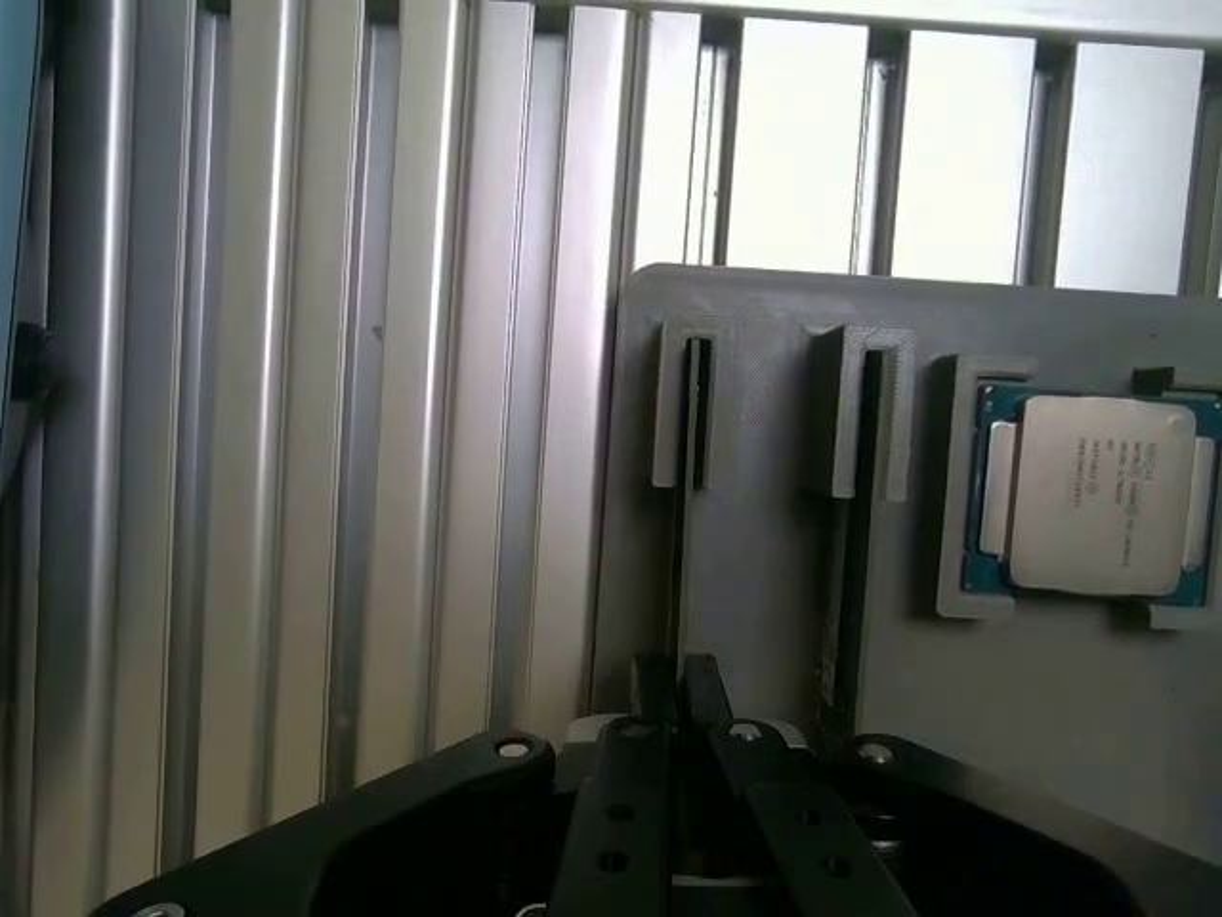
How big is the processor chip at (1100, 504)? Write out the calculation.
Real size ≈ 4.1 cm
Endpoints: (1091, 593), (1111, 399)
Size in pixels = √((1111 - 1091)² + (593 - 399)²) = 195 px
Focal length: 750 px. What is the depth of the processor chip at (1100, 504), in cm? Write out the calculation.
Distance from the camera = focal length · real size / size in pixels = 750 · 4.1 / 195 = 15.8 cm
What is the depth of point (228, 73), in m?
0.18
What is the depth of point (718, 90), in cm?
18.1
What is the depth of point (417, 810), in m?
0.09
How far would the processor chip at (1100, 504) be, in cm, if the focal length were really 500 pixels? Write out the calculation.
Distance from the camera = focal length · real size / size in pixels = 500 · 4.1 / 195 = 10.5 cm
